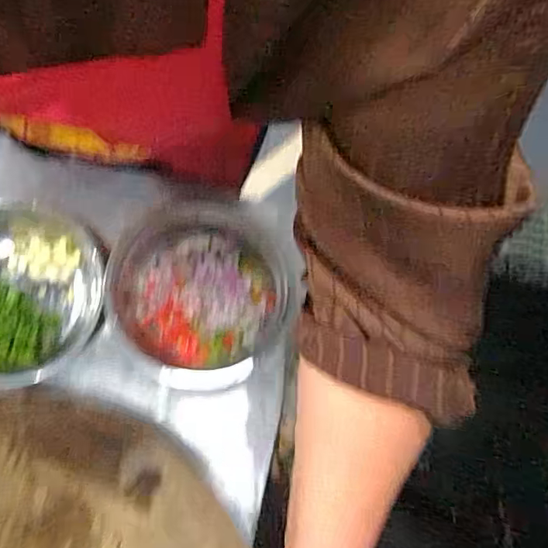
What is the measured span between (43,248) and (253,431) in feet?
0.96

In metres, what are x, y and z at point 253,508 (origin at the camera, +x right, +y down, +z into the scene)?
(-0.024, 0.231, 0.476)

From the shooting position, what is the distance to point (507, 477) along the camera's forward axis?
777 millimetres

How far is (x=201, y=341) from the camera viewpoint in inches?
19.81

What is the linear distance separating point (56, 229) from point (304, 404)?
32.7cm

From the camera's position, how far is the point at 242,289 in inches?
20.58

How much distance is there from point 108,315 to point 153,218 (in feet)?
0.42

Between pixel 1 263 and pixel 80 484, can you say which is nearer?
pixel 80 484

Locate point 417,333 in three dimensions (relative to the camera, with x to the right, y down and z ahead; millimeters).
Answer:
(77, 35, 292)

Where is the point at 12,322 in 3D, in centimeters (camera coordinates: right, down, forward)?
(-26.4, 4.9, 45.8)

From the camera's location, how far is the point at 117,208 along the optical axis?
520 mm

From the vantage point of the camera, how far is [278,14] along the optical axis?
220 mm

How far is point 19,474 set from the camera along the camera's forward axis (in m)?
0.40

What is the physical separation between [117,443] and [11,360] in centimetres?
13.5

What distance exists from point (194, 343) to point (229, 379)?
0.05 meters

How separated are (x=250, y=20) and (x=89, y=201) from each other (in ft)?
1.15

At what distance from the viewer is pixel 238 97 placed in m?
0.28

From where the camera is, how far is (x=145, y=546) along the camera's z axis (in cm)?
40.0

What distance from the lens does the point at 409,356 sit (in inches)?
11.50

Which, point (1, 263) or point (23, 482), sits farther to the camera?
point (1, 263)
